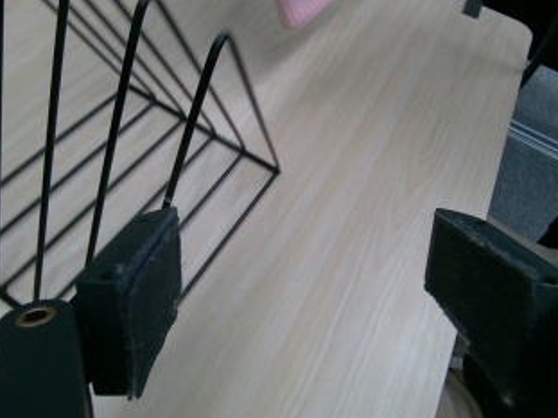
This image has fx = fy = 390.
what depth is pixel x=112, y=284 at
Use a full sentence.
The distance from the camera to pixel x=112, y=284 comes out to 0.065 m.
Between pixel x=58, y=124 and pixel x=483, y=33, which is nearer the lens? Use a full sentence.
Looking at pixel x=483, y=33 and pixel x=58, y=124, what sits nearer the lens is pixel x=58, y=124.
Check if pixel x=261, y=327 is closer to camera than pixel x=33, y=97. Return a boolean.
True
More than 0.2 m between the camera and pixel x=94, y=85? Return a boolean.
True
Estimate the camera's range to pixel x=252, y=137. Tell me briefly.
The distance from the camera to pixel x=252, y=137 is 0.342 m.
